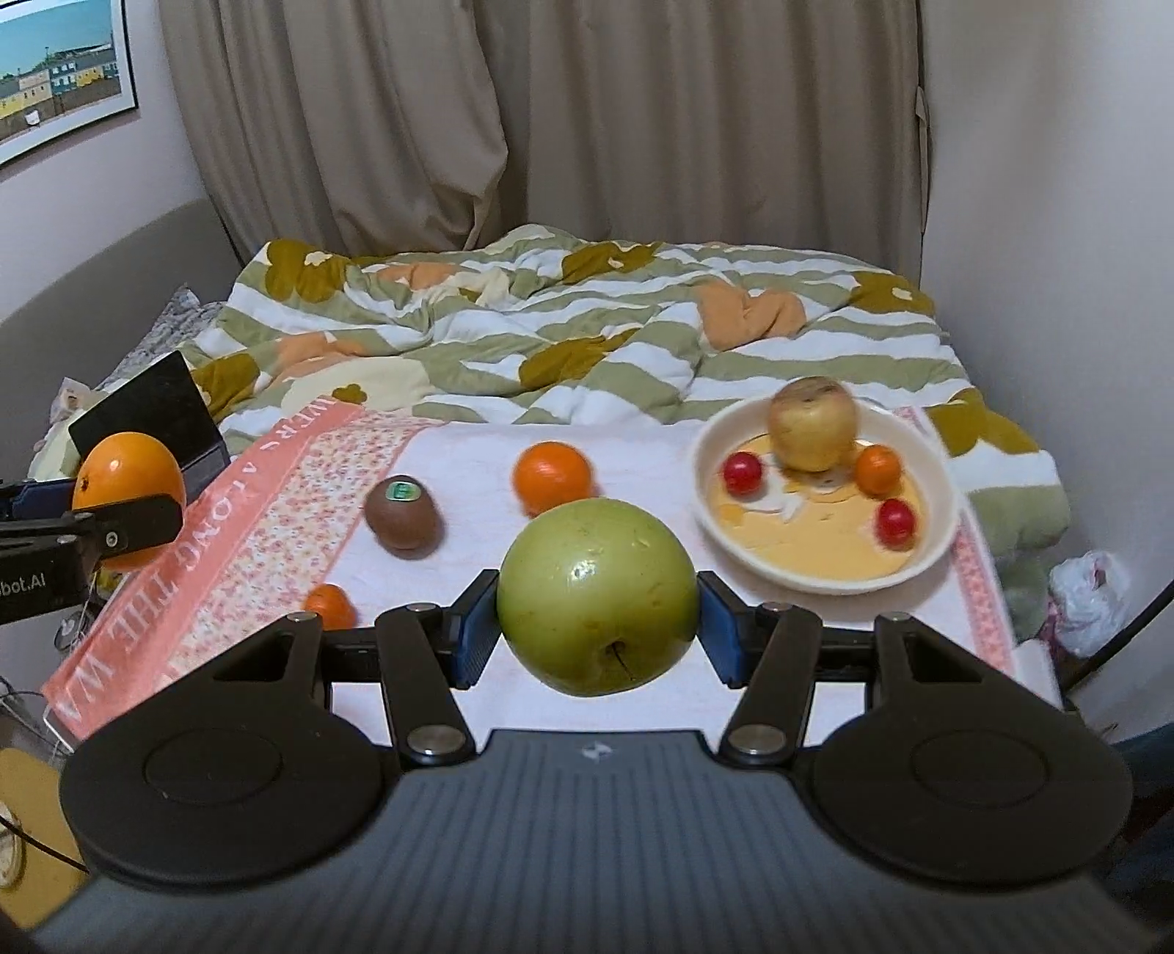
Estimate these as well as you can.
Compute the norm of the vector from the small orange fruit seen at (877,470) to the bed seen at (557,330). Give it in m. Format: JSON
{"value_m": 0.756}
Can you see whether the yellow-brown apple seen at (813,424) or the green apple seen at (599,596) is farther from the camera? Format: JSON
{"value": "yellow-brown apple"}
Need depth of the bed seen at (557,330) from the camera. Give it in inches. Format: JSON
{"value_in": 40.1}
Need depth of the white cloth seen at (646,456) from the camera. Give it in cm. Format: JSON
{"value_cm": 43.8}
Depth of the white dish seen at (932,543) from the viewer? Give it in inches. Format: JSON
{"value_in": 12.2}
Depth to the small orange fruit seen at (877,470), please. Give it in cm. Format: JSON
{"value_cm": 35.7}
